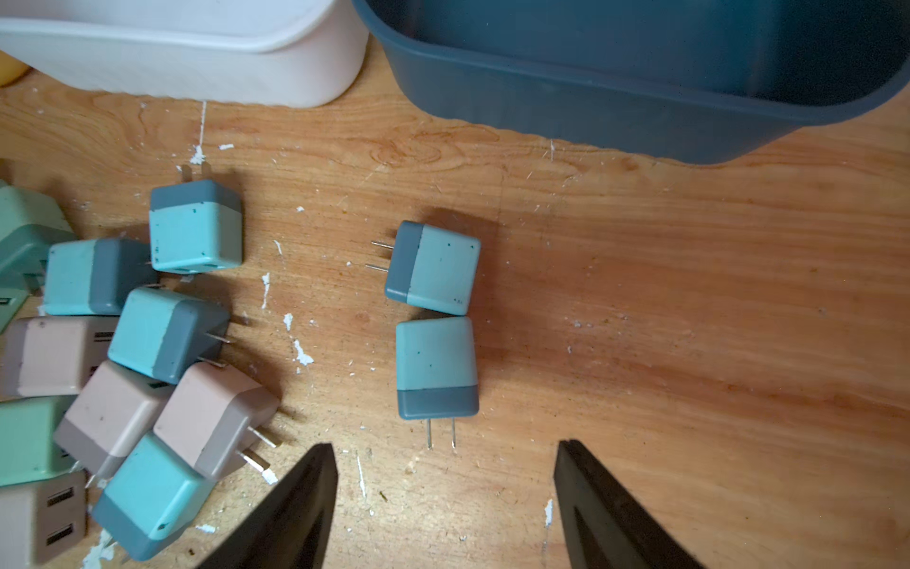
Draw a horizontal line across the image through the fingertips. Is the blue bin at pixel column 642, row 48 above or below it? Above.
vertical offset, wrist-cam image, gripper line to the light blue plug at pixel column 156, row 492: 0.078 meters down.
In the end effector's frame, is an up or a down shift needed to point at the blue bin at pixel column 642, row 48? Up.
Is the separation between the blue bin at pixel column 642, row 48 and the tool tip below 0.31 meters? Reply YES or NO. YES.
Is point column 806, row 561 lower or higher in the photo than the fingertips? Lower.
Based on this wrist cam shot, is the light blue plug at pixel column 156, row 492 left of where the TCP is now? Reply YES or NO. YES.
